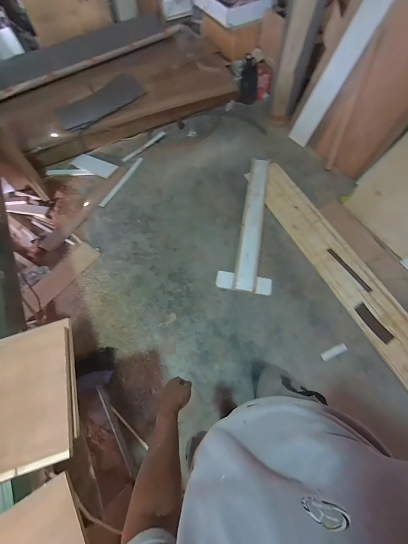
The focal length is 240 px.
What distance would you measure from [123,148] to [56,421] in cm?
245.4

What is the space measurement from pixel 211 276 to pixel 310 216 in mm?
892

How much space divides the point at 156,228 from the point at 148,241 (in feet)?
0.43

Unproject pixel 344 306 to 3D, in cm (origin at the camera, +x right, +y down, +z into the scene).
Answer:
(89.0, 21.7, 152.8)

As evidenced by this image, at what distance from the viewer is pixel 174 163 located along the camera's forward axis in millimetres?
2159

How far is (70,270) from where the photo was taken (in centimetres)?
167.2

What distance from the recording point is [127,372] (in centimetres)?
137.2

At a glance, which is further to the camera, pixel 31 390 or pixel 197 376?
pixel 197 376

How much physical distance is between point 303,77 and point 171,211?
164.0cm

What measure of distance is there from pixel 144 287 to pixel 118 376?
1.802 ft

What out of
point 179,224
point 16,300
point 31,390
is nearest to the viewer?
point 31,390

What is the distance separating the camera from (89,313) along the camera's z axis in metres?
1.53

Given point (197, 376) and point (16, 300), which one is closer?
point (16, 300)

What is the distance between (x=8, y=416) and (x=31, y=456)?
94 millimetres

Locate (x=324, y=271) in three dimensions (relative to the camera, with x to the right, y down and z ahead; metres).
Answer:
(0.807, -0.004, 1.613)

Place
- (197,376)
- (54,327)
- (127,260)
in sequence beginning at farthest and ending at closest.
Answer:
(127,260)
(197,376)
(54,327)

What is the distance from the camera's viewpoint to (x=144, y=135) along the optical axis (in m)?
2.38

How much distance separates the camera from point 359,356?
1466mm

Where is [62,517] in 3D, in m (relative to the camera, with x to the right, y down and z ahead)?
(-0.279, 0.487, 0.477)

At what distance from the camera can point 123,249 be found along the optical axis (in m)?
1.66

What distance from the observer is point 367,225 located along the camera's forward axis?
5.638 feet

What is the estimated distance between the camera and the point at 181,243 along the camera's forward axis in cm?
174.2

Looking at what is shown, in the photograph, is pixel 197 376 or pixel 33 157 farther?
pixel 33 157
